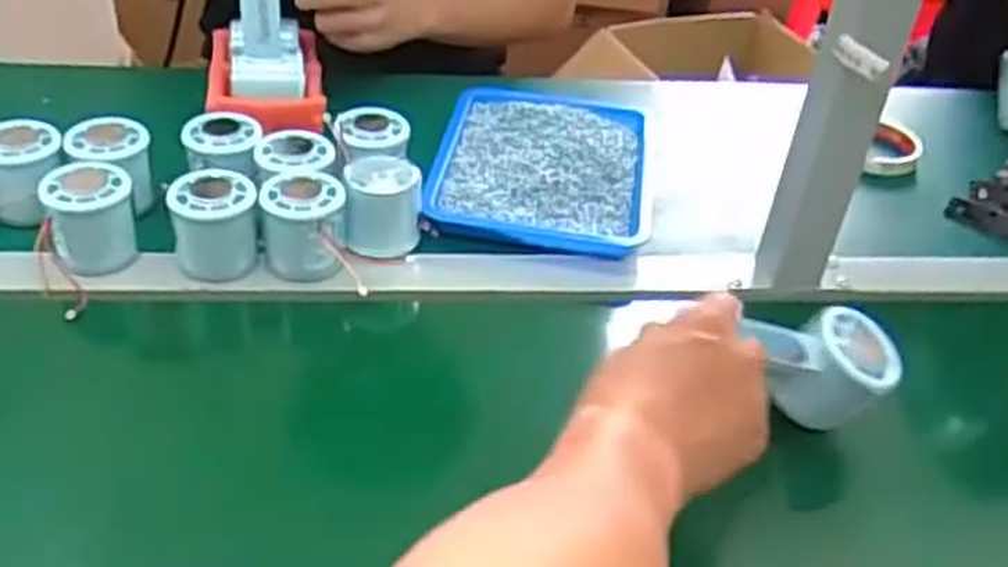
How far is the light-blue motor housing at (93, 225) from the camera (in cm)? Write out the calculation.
Edge pixels: (88, 161), (88, 276)
Real size ≈ 7.8 cm
Size in pixels = 276 - 161 = 115 px
Focal length ≈ 970 px
Distance = focal length · real size / size in pixels = 970 · 7.8 / 115 = 65.8 cm
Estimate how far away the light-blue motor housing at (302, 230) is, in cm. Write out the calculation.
Edge pixels: (301, 171), (301, 281)
Real size ≈ 7.8 cm
Size in pixels = 281 - 171 = 110 px
Distance = focal length · real size / size in pixels = 970 · 7.8 / 110 = 68.8 cm
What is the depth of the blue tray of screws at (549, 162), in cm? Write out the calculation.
Edge pixels: (430, 168), (651, 204)
Real size ≈ 18.8 cm
Size in pixels = √((651 - 430)² + (204 - 168)²) = 224 px
Distance = focal length · real size / size in pixels = 970 · 18.8 / 224 = 81.4 cm
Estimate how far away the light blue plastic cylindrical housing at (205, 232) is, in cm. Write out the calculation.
Edge pixels: (211, 168), (211, 282)
Real size ≈ 7.9 cm
Size in pixels = 282 - 168 = 114 px
Distance = focal length · real size / size in pixels = 970 · 7.9 / 114 = 67.2 cm
